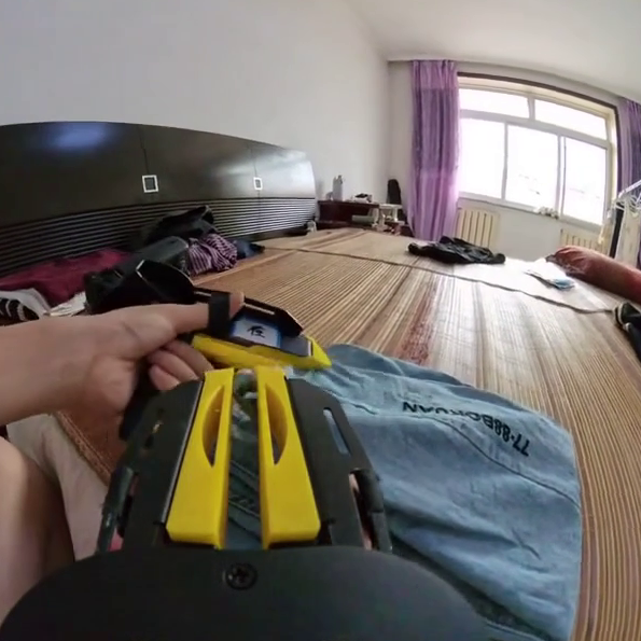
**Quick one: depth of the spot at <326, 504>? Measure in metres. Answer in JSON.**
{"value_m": 0.064}

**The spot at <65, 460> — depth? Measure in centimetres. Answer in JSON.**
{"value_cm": 22.5}

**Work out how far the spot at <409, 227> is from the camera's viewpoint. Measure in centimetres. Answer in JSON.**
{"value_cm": 358.0}

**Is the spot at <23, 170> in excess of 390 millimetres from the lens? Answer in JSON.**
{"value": true}

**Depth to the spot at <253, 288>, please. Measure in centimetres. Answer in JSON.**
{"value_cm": 71.9}

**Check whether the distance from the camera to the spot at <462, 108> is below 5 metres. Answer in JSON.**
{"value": true}

